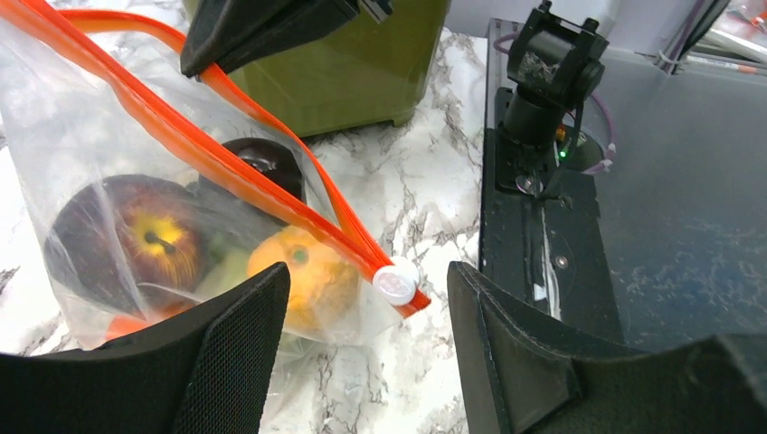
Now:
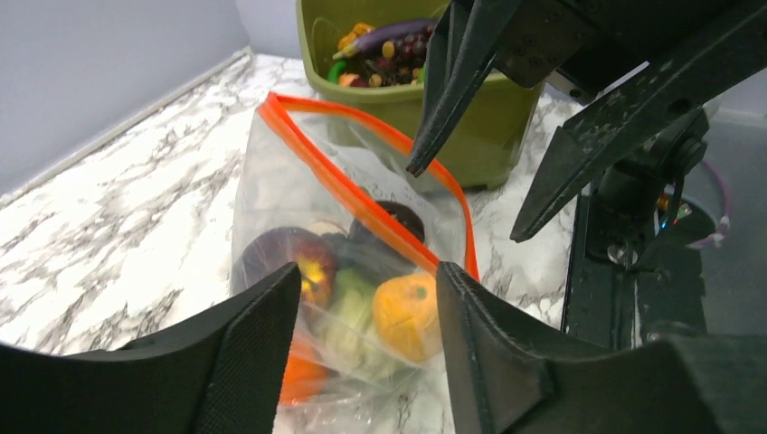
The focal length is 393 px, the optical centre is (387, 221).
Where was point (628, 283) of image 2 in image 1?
[535, 211]
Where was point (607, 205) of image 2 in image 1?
[513, 137]
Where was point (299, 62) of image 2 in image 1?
out of view
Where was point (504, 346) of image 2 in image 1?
on the gripper
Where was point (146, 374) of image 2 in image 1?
on the gripper
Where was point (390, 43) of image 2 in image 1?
out of view
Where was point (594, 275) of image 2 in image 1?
[505, 206]
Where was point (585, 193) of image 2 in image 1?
[491, 126]
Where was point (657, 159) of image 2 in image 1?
[560, 86]
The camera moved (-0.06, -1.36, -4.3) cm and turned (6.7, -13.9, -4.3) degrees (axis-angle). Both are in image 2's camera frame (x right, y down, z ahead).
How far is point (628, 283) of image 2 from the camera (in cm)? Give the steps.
Match in image 1: (535, 211)
Lens distortion: small
With the camera's turn undone = (535, 211) rotated by (-6.7, 13.9, 4.3) degrees = (657, 276)
Disparity in x = 657 − 628 = 29 px
Pixels from centre = 657 − 387 = 270 px
Depth = (focal length × move right − pixels from centre × move ahead) / disparity = (393 × (-0.06) − 270 × (-4.3)) / 29 = (-23.58 − (-1161)) / 29 = 1137.42 / 29 = 39.2 cm
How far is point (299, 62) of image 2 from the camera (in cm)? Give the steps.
Match in image 1: out of view, so can't triangulate
Depth by eye ≈ 81.9 cm
